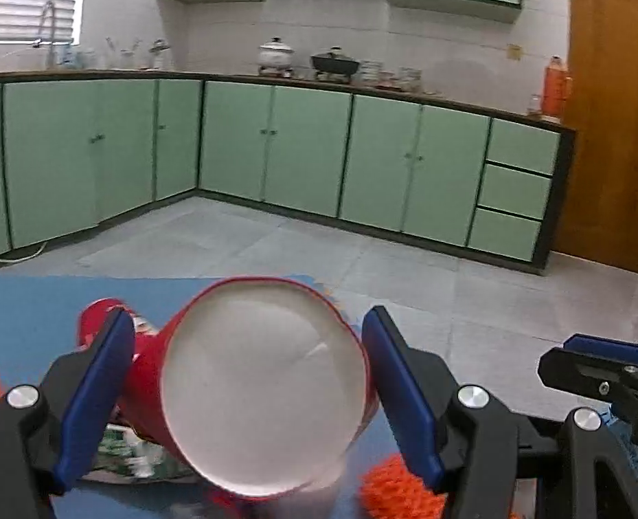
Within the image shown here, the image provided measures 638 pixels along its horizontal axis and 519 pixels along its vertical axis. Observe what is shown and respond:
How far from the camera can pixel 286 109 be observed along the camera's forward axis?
2227mm

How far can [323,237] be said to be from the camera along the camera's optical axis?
2236 mm

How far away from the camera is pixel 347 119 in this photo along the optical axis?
2.135 meters

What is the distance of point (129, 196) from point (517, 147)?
78.39 inches

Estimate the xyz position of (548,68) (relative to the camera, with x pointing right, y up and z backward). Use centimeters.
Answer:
(126.1, 94.4, -183.4)

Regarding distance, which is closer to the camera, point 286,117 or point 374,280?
point 374,280

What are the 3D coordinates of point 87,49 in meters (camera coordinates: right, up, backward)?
(-1.322, 1.214, -1.962)

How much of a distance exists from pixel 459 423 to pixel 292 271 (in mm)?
1741

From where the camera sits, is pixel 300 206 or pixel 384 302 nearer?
pixel 384 302

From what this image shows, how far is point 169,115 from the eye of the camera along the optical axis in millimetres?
2129

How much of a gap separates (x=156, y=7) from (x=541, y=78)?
2615 mm

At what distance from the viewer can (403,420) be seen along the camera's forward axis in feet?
0.272

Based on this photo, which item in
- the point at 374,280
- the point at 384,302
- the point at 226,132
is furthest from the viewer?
the point at 226,132

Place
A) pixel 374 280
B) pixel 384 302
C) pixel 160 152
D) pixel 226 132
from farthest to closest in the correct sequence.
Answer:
pixel 226 132, pixel 160 152, pixel 374 280, pixel 384 302

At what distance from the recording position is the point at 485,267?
2.127 m

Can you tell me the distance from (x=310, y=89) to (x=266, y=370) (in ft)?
7.379

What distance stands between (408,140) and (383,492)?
2.014 meters

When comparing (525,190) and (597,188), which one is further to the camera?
(597,188)

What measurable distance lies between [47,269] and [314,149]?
1.491m

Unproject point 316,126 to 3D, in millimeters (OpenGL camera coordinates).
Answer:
(-1, 710, -2202)

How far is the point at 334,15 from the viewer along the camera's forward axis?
2.453 m

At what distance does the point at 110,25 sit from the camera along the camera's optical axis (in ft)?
6.744

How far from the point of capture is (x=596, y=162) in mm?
2239
